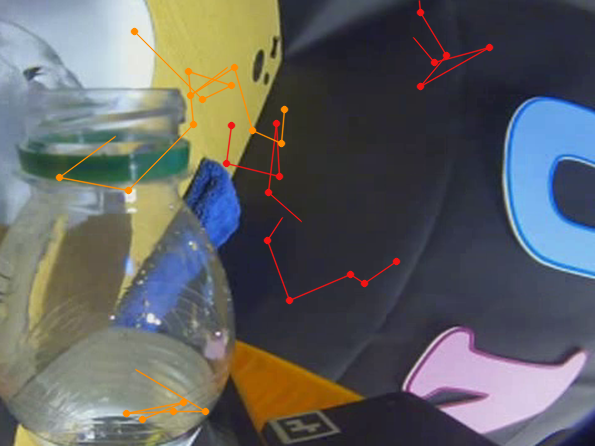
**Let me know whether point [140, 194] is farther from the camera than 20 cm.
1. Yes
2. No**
2.

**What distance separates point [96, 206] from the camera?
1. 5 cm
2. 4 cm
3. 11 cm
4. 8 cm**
4.

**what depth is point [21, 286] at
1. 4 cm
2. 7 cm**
2.

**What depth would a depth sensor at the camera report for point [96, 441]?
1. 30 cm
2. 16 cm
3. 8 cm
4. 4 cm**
3.

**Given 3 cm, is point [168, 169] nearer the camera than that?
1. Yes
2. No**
2.

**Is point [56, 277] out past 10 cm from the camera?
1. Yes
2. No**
2.

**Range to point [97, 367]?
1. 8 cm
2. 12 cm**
1.

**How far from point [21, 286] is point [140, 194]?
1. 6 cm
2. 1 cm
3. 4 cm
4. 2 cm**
3.

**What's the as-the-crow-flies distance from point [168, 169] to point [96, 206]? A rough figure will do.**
2 cm

